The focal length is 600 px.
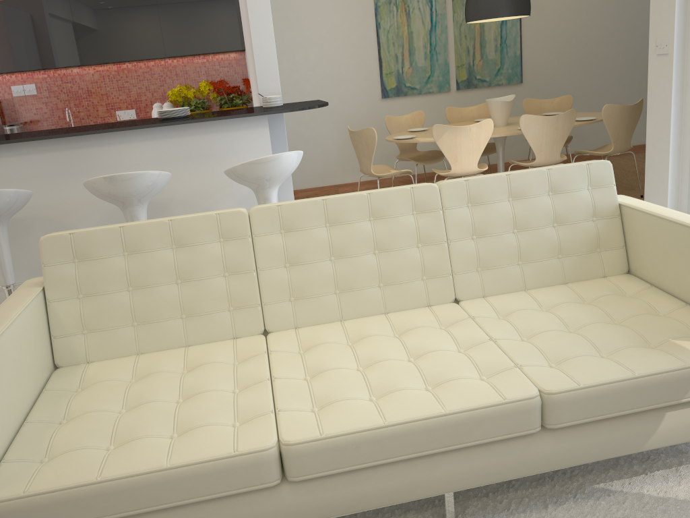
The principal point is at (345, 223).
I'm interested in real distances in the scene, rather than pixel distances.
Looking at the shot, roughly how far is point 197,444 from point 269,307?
73 cm

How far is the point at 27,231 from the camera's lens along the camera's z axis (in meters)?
3.56

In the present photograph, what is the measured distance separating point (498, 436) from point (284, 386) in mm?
683

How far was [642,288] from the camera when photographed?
95.0 inches

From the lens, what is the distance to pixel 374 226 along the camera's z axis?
241 cm

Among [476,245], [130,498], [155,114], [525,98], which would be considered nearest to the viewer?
[130,498]

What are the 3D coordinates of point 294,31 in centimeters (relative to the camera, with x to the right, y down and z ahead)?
(-56, -211, 654)

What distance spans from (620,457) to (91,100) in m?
6.00

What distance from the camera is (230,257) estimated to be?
91.5 inches

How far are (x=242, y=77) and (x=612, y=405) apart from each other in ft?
18.2

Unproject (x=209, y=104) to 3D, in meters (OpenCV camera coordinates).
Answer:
(-1.41, -1.23, 6.17)

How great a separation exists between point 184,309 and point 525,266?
1.39 metres

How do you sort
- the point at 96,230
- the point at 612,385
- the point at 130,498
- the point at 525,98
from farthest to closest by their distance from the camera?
the point at 525,98 > the point at 96,230 > the point at 612,385 > the point at 130,498

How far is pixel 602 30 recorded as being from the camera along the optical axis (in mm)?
7157

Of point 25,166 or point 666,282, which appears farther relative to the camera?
point 25,166

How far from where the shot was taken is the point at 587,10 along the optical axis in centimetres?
707

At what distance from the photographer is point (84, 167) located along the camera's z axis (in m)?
3.53

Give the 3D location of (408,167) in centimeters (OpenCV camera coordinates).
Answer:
(75, -67, 713)

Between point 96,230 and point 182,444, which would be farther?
point 96,230

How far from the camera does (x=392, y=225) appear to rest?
2420 millimetres

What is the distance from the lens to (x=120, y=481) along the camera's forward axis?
1579mm

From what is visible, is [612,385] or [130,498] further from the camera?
[612,385]

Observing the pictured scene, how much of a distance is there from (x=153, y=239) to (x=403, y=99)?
16.7ft
